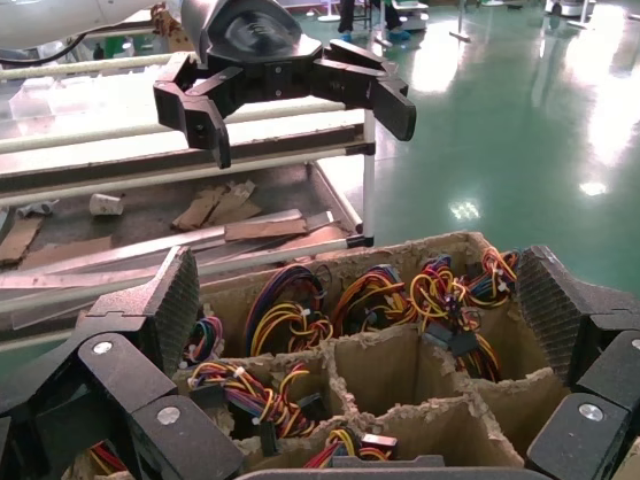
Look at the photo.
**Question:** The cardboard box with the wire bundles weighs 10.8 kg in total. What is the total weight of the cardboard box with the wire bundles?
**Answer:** 10.8 kg

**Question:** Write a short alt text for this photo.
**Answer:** Black robot grippers hover around a divided cardboard box of colourful wire bundles in a workspace with a green floor.

**Question:** What depth would a depth sensor at the camera report for the spot at (592,207)? I need it in m. Digits only.
**Answer:** 2.530

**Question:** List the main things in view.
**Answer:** Robot grippers, wire bundles, divided cardboard box, rack, cardboard scraps, green floor

**Question:** Distance from camera to the metal rack @ (120,180): does it exceed 0.6 m? True or false?
**Answer:** true

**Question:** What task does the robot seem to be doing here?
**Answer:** The robot seems to be picking bundles of wires out of, or placing them into, a divided cardboard box.

**Question:** Compute the norm of the vector from the spot at (592,207) to the metal rack @ (120,180). I need it in m. Digits only.
**Answer:** 2.301

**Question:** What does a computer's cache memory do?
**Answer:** It keeps frequently used data close to the processor so it can be reached quickly.

